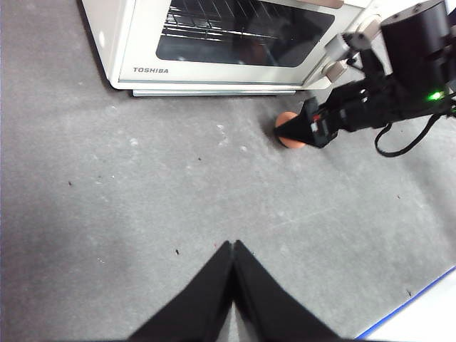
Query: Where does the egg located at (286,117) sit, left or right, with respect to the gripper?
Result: right
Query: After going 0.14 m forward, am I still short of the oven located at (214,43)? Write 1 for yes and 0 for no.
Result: 1
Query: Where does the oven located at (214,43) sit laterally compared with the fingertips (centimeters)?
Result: left 2.2
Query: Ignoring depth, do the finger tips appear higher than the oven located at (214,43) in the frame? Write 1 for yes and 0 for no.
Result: 0
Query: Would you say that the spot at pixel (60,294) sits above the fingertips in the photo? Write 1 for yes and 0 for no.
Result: 0
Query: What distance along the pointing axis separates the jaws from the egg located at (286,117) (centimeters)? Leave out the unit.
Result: 36.3
